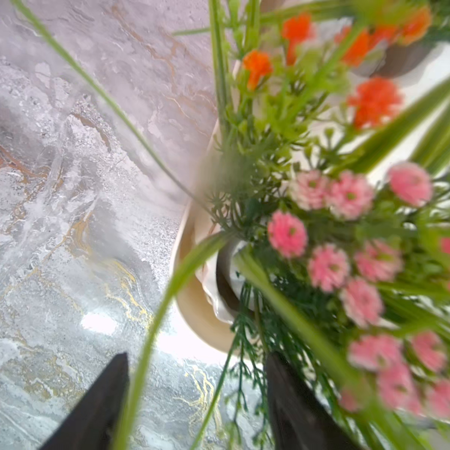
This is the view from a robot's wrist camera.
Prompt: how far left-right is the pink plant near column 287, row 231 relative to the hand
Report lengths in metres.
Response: Probably 0.023 m to the right.

